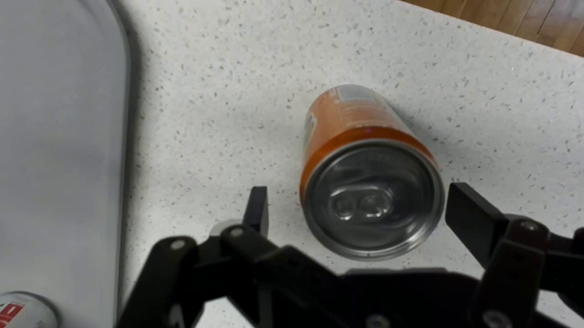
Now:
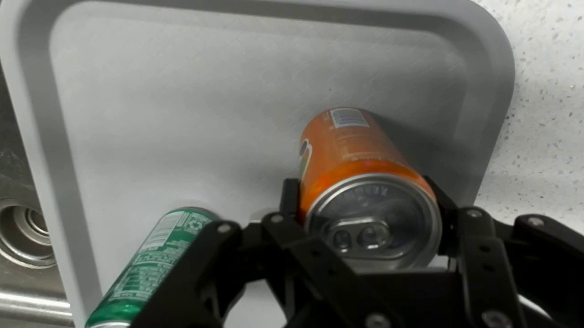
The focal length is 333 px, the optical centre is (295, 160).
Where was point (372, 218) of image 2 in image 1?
moved
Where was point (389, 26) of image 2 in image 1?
out of view
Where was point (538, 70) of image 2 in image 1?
[173, 43]
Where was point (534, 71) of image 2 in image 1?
[170, 43]
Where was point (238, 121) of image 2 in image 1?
out of view
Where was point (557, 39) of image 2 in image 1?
[184, 14]
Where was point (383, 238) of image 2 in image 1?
moved
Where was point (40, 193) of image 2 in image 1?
out of view
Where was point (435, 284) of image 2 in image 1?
on the gripper
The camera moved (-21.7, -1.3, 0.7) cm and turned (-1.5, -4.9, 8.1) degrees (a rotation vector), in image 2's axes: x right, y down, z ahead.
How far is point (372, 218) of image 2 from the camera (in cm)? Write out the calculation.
Match in image 1: it moved, so can't triangulate
Depth ≈ 13.4 cm
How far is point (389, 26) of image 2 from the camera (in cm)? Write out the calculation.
Match in image 1: out of view, so can't triangulate
Depth ≈ 19.7 cm
